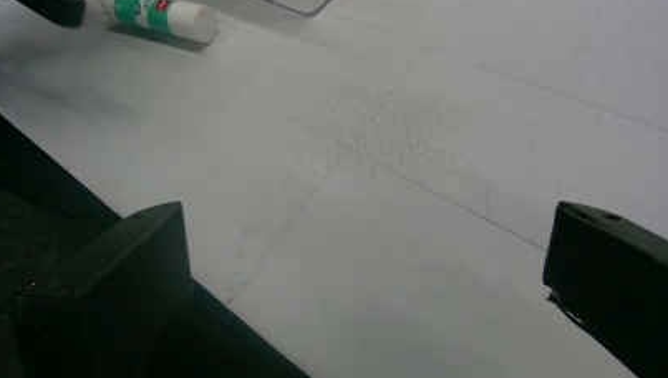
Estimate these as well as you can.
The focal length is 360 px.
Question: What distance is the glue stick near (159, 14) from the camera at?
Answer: approx. 26.3 centimeters

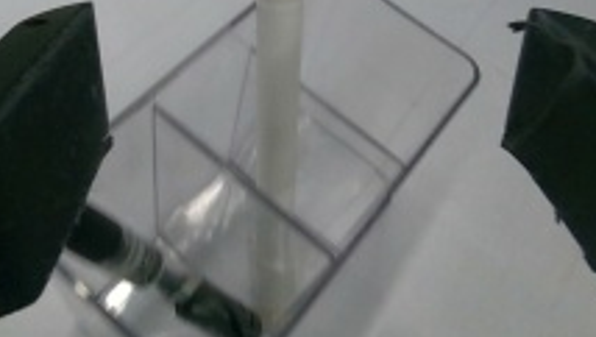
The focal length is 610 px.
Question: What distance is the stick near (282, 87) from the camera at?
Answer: approx. 17.4 centimeters

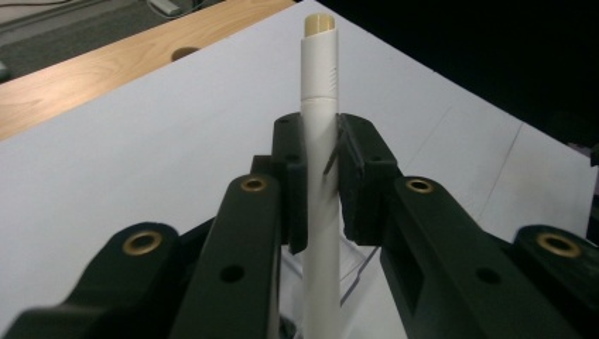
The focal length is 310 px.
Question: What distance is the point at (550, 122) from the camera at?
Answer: approx. 86.0 centimeters

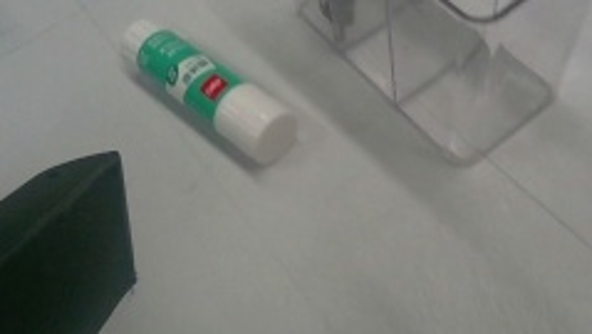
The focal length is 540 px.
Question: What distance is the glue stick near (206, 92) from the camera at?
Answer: approx. 23.2 centimeters

